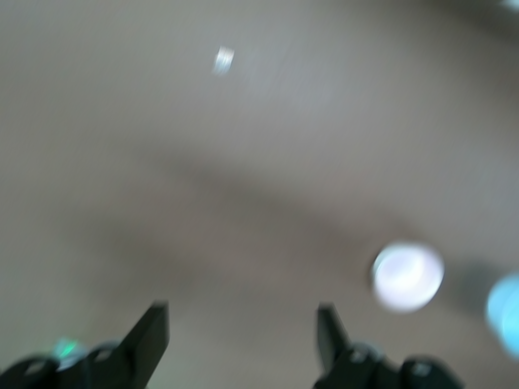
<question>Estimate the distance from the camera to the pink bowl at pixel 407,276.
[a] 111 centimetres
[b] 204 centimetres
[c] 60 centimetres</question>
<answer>c</answer>
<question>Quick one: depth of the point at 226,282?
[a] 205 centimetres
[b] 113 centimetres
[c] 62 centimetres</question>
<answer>c</answer>
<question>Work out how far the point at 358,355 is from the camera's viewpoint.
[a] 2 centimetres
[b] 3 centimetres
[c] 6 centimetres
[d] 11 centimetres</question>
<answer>d</answer>
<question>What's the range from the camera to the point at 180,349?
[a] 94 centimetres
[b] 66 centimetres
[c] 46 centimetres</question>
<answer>b</answer>
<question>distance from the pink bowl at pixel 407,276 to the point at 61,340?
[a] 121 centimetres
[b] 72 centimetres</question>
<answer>b</answer>
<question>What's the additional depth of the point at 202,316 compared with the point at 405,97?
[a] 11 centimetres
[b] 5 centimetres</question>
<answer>a</answer>
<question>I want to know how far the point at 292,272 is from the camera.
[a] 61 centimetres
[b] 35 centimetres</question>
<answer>a</answer>
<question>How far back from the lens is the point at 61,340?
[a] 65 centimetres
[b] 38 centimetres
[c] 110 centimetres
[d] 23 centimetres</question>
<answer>a</answer>
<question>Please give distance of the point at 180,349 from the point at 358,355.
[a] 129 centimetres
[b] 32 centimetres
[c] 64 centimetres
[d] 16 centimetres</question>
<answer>c</answer>
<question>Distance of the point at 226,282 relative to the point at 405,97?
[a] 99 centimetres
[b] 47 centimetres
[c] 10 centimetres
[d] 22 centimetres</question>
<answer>b</answer>
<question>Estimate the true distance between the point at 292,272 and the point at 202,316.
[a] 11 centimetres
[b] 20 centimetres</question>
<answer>b</answer>
